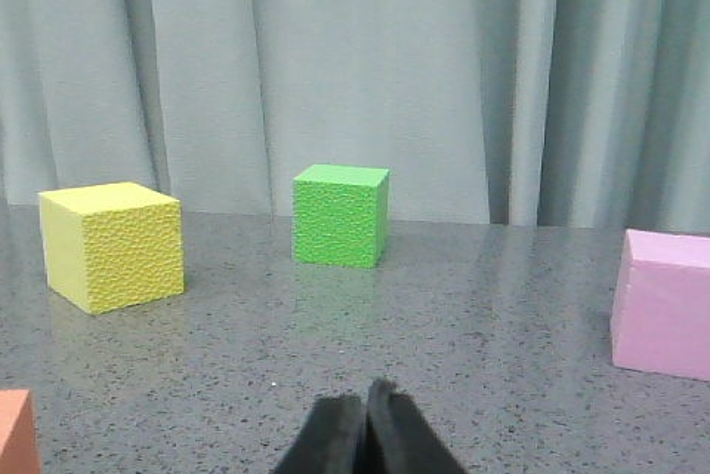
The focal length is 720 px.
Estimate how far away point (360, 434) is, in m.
0.11
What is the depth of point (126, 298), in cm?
42.6
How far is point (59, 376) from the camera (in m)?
0.34
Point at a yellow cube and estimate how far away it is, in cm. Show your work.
Pixel: (113, 243)
Opposite edges: (45, 255), (183, 239)
Size in pixels = √((183 − 45)² + (255 − 239)²) = 139 px
Actual size ≈ 8.4 cm
Distance from the camera = focal length × actual size / size in pixels = 720 × 8.4 / 139 = 43.5 cm
